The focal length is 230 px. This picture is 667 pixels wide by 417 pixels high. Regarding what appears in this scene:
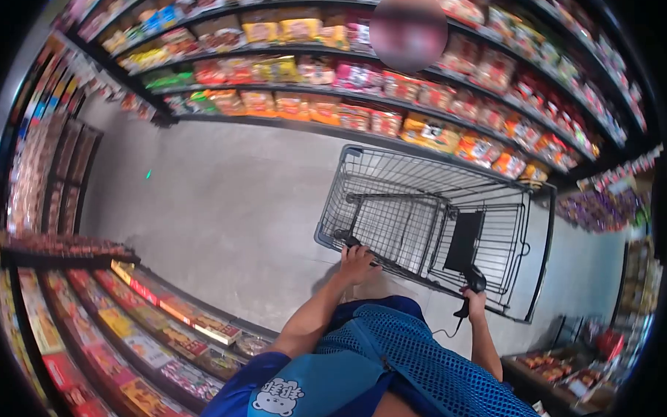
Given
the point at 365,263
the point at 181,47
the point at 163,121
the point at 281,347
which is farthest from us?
the point at 163,121

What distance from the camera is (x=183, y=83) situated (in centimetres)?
107.9

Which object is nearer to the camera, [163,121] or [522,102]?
[522,102]

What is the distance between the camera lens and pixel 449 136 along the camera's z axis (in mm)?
1202

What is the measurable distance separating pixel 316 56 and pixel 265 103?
0.555 m

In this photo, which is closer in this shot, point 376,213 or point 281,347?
point 281,347

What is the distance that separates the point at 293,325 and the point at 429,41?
0.932 m

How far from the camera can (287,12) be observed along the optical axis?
24.65 inches

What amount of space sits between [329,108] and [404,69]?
58.8 cm

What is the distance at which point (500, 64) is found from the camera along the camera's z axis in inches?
22.64

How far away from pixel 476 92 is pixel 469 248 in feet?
2.319

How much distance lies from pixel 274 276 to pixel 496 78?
1683 mm

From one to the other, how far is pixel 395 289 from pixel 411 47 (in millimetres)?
855

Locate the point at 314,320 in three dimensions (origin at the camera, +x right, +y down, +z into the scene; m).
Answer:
(-0.036, 0.219, 0.403)

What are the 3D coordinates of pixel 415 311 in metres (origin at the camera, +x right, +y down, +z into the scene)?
(0.218, 0.271, 0.525)

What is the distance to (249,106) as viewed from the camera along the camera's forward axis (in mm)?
1355

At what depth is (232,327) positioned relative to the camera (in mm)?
1177

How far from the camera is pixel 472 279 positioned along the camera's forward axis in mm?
546

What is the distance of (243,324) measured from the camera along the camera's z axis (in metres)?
1.264

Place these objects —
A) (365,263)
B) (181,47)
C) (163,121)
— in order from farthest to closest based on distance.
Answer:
(163,121) > (181,47) > (365,263)

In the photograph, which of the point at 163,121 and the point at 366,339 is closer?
the point at 366,339

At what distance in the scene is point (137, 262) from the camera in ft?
4.391

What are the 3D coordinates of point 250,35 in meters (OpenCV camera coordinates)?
(-0.364, -0.780, 0.737)
